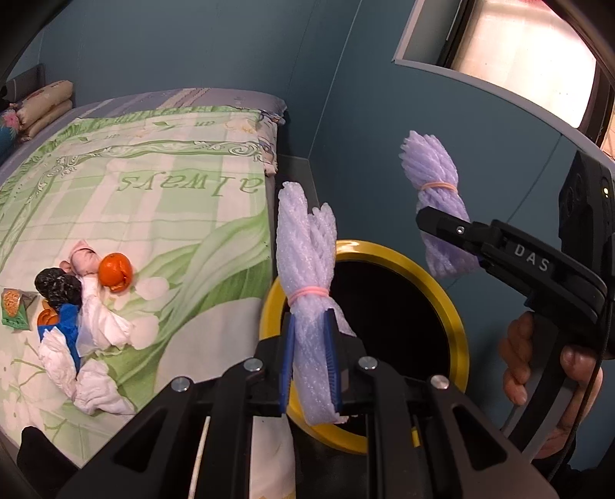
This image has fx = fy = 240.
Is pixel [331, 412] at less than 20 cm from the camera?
Yes.
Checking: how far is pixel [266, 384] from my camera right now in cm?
7.2 cm.
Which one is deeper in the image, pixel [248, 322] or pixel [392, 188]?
Pixel [392, 188].
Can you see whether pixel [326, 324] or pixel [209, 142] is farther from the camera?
Pixel [209, 142].
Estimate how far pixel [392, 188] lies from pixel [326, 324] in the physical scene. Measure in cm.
62.7 cm.
